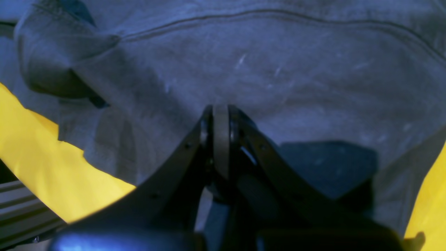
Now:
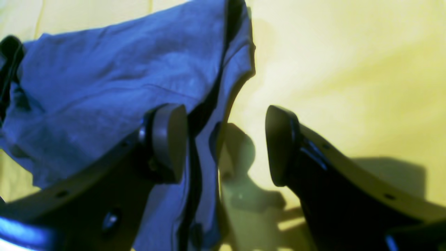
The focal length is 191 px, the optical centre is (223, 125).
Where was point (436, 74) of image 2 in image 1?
out of view
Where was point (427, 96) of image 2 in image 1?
out of view
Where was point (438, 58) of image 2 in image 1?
out of view
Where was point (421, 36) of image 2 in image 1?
out of view
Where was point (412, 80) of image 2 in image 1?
out of view
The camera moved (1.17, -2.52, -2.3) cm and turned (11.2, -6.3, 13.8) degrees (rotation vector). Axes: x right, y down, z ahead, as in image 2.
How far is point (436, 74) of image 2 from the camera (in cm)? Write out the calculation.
Same point in image 1: out of view, so can't triangulate
Estimated depth ~ 11.3 cm
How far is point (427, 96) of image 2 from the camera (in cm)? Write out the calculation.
Same point in image 1: out of view, so can't triangulate
Estimated depth ~ 11.3 cm
